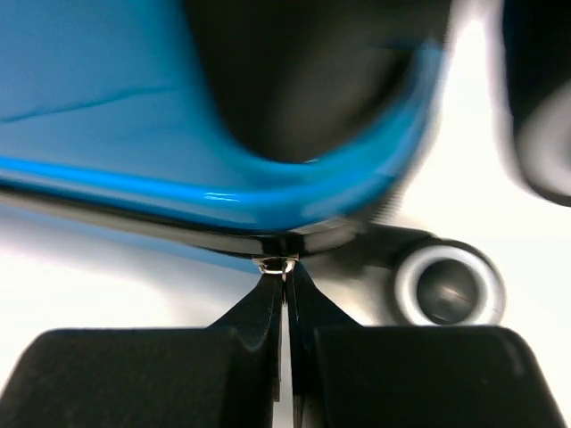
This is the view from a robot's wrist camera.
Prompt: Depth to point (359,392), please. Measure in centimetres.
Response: 3.1 cm.

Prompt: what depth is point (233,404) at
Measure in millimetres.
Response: 40 mm.

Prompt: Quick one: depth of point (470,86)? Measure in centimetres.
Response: 27.6 cm.

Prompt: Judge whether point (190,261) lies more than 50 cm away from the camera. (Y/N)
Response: N.

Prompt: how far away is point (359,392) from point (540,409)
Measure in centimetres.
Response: 1.5 cm.

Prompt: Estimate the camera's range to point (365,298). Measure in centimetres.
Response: 22.0 cm.

